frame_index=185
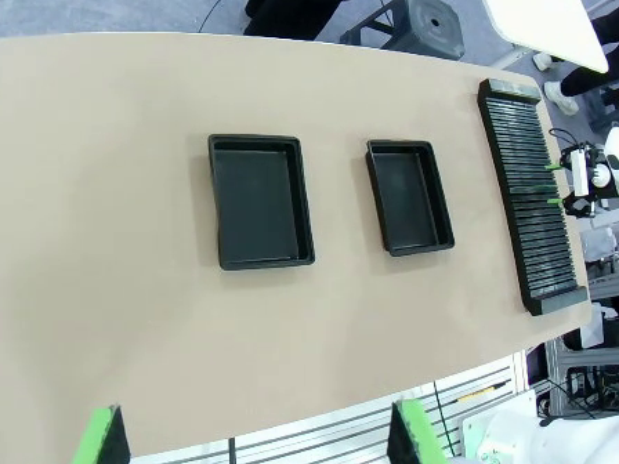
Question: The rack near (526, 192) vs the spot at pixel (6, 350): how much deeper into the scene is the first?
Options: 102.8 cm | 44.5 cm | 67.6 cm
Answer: 44.5 cm

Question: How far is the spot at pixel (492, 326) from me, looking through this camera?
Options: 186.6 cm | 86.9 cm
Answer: 86.9 cm

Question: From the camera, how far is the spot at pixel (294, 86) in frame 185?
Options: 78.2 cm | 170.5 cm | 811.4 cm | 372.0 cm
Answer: 78.2 cm

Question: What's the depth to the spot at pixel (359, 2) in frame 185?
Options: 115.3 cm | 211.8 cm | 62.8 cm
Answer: 211.8 cm

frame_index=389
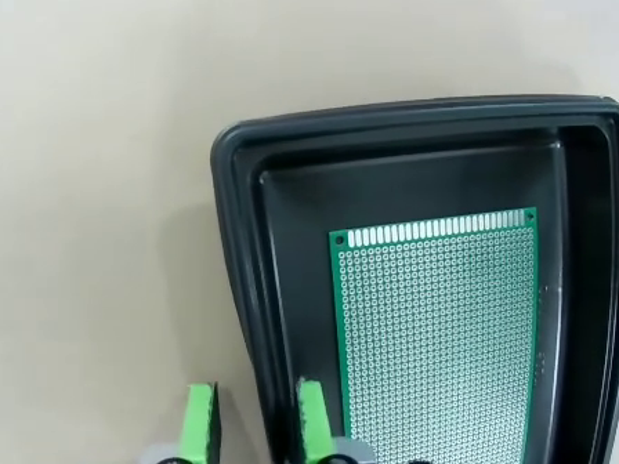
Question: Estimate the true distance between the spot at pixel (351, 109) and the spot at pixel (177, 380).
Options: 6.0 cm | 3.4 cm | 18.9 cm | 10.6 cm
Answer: 10.6 cm

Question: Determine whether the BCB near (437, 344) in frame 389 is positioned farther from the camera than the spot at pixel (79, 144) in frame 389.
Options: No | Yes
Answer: Yes

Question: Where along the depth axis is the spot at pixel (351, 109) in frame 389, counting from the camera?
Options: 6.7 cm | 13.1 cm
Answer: 13.1 cm

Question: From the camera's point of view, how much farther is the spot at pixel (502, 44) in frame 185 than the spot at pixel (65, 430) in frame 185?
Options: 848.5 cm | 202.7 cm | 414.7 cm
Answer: 202.7 cm

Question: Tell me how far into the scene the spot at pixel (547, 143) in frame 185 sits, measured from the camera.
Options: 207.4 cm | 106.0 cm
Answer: 106.0 cm

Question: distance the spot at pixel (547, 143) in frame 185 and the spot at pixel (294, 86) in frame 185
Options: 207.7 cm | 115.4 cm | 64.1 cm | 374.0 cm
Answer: 64.1 cm

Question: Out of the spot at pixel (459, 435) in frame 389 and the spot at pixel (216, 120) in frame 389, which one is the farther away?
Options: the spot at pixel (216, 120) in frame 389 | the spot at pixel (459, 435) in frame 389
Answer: the spot at pixel (459, 435) in frame 389

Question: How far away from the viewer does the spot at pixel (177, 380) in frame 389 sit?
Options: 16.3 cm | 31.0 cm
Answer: 16.3 cm

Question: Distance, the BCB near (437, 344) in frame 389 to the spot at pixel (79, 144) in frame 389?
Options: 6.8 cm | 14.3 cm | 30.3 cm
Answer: 14.3 cm

